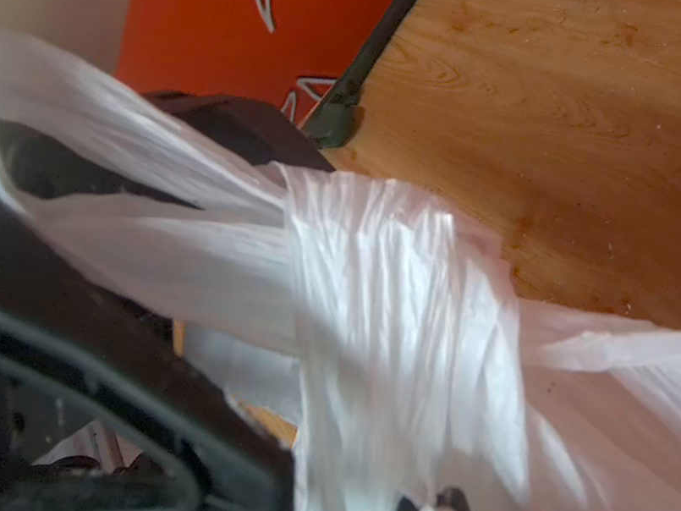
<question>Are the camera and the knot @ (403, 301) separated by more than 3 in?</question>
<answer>yep</answer>
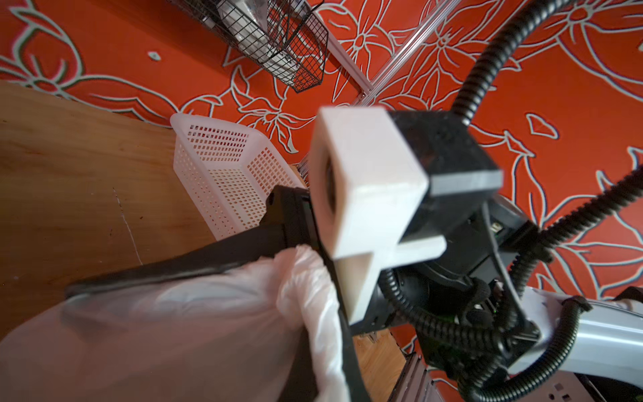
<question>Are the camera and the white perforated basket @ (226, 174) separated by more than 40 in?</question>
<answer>nope</answer>
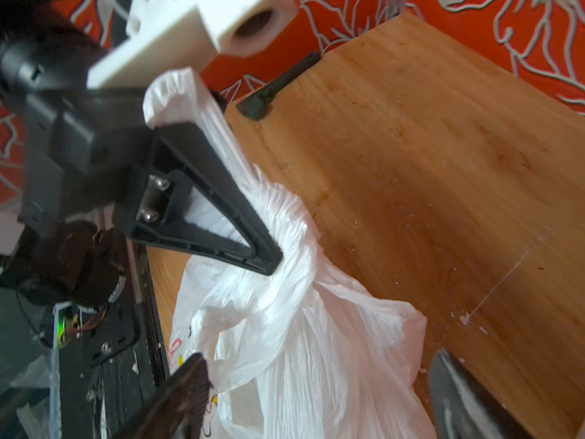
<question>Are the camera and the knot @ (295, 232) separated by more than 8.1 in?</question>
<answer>nope</answer>
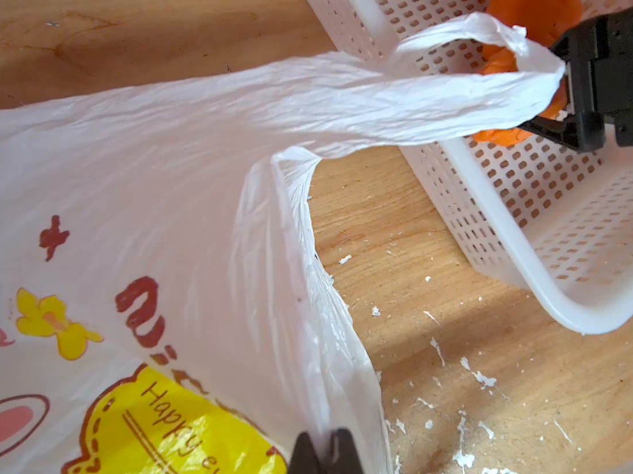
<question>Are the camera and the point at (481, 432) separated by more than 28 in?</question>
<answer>nope</answer>
